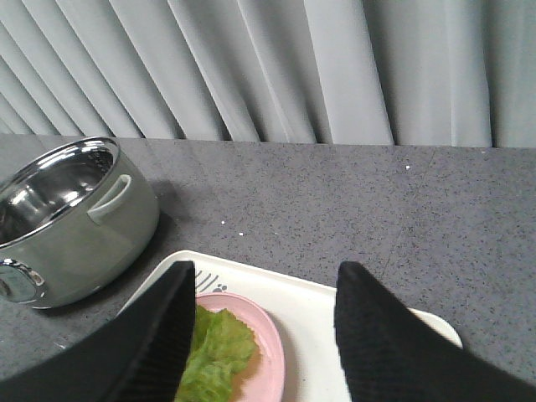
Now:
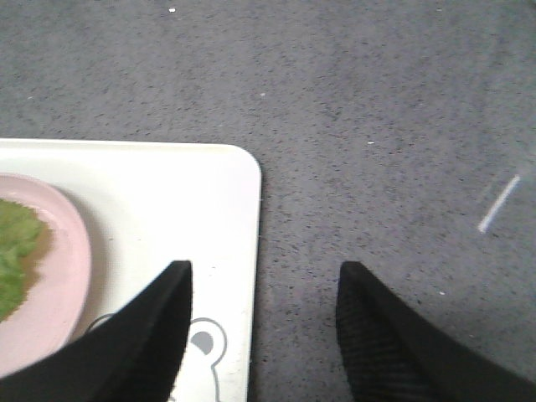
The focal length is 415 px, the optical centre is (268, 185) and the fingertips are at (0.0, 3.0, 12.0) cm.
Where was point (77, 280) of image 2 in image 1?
[269, 401]
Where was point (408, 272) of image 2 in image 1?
out of view
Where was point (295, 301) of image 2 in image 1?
out of view
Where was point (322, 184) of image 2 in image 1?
out of view
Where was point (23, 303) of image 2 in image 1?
out of view
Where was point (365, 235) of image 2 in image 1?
out of view
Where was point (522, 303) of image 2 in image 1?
out of view
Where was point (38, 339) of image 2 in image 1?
out of view
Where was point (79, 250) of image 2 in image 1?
[276, 380]
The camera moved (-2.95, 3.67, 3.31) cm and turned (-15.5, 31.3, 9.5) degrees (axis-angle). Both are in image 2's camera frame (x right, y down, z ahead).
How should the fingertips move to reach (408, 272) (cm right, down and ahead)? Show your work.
Match in image 1: out of view, so can't triangulate
Depth by eye ≈ 31.7 cm
Right of the camera = (x − centre x) × depth ÷ focal length = (408 − 268) × 31.7 ÷ 415 = 10.7 cm
Down from the camera = (y − centre y) × depth ÷ focal length = (272 − 185) × 31.7 ÷ 415 = 6.6 cm
From the fingertips = (right, down, depth) − fingertips = (10.7, 6.6, 31.7) − (0.0, 3.0, 12.0) = (10.7, 3.6, 19.7) cm
Would the fingertips close on that exact spot? no
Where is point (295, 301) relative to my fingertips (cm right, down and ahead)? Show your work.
Match in image 1: out of view, so can't triangulate
Depth by eye ≈ 31.1 cm
Right of the camera = (x − centre x) × depth ÷ focal length = (295 − 268) × 31.1 ÷ 415 = 2.0 cm
Down from the camera = (y − centre y) × depth ÷ focal length = (301 − 185) × 31.1 ÷ 415 = 8.7 cm
From the fingertips = (right, down, depth) − fingertips = (2.0, 8.7, 31.1) − (0.0, 3.0, 12.0) = (2.0, 5.7, 19.1) cm
Would the fingertips close on that exact spot? no
